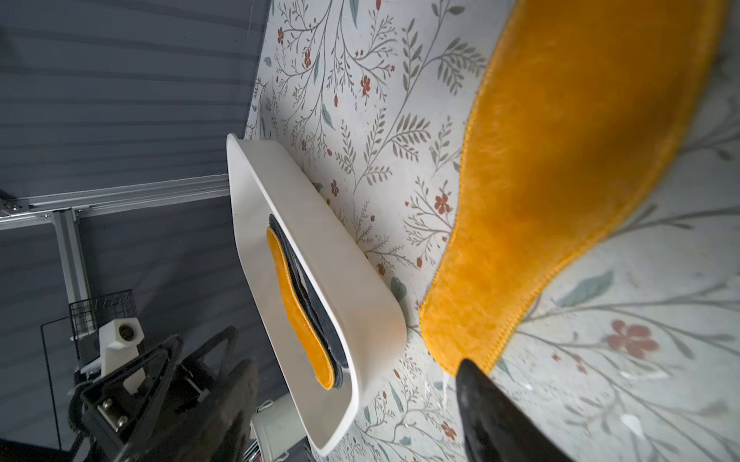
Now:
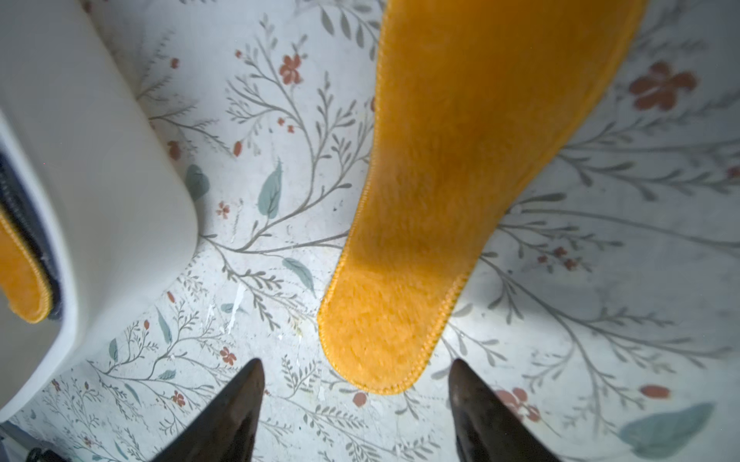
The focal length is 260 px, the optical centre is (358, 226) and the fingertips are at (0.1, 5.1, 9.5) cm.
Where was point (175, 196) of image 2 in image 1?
[388, 303]
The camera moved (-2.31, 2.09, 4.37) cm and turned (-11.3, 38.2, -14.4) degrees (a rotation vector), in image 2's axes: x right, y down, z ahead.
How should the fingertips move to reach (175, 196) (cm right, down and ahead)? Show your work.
Match in image 1: (388, 303)
Lens distortion: small, but non-square pixels can throw off triangulation
Depth by eye: about 14.8 cm
Right of the camera = (x - centre x) * depth / focal length = (175 - 358) * 14.8 / 260 = -10.4 cm
Down from the camera = (y - centre y) * depth / focal length = (196 - 226) * 14.8 / 260 = -1.7 cm
Offset = (right, down, depth) - fingertips = (-10.4, -1.7, 14.8) - (0.1, 5.1, 9.5) = (-10.5, -6.8, 5.3) cm
If I closed now, would that point be between the fingertips? no
